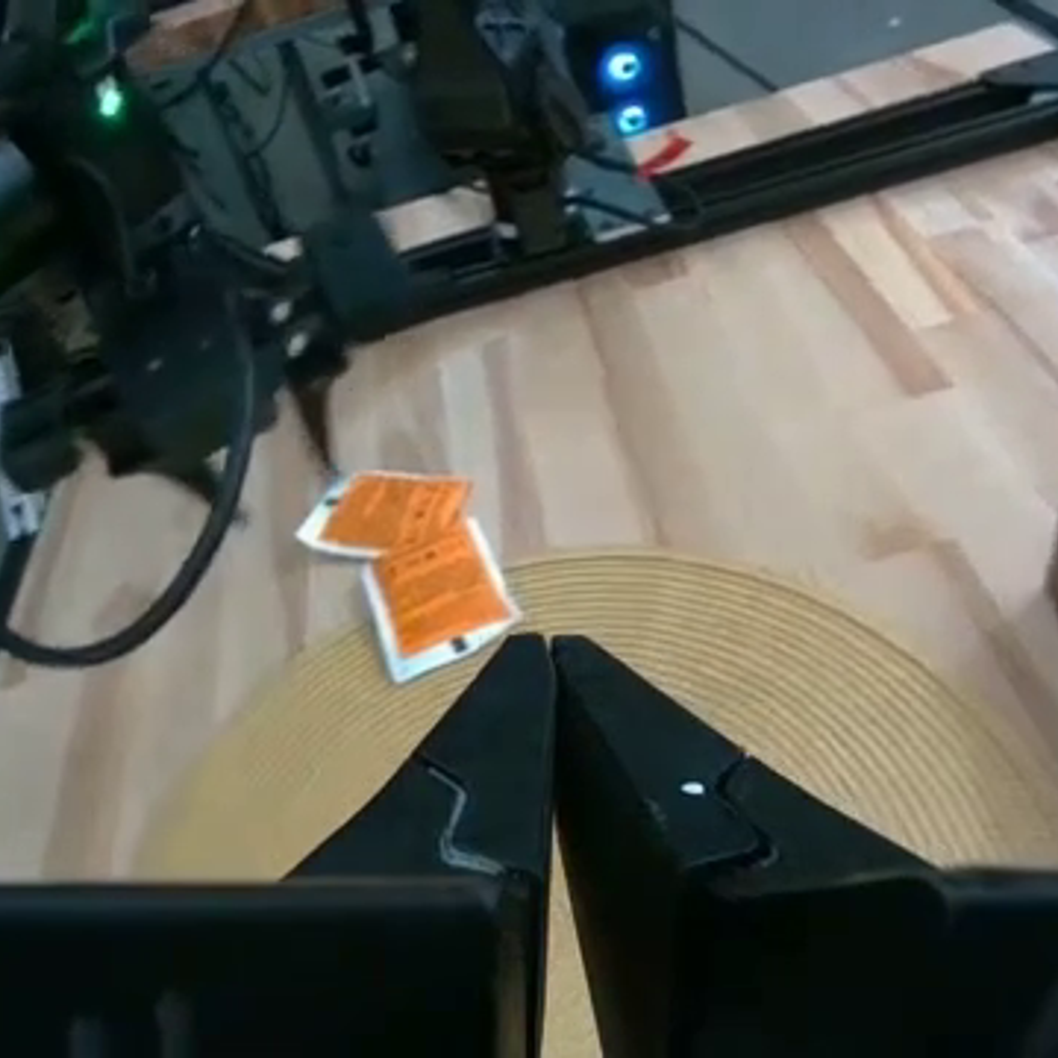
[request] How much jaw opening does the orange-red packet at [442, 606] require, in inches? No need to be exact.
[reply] Approx. 3 in.
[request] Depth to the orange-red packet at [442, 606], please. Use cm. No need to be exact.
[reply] Approx. 47 cm.
